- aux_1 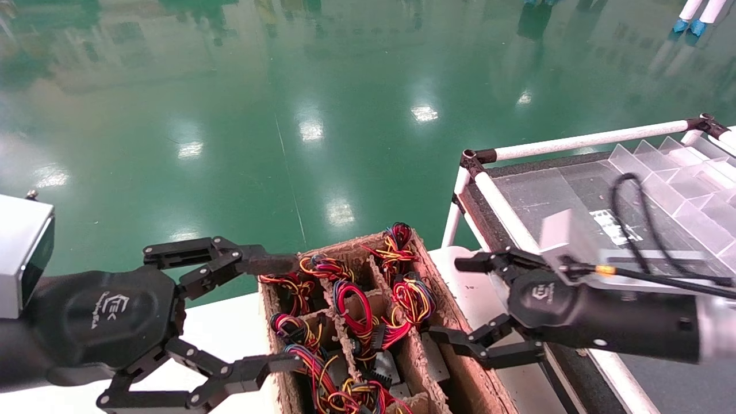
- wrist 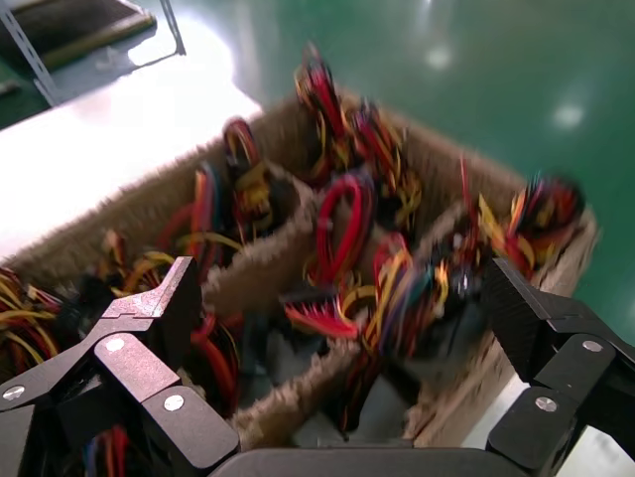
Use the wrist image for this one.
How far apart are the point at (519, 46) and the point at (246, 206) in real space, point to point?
2.21 m.
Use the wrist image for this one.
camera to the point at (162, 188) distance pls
0.33 m.
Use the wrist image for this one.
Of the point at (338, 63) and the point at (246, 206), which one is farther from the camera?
The point at (338, 63).
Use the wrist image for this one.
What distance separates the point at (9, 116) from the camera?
1.96 m.
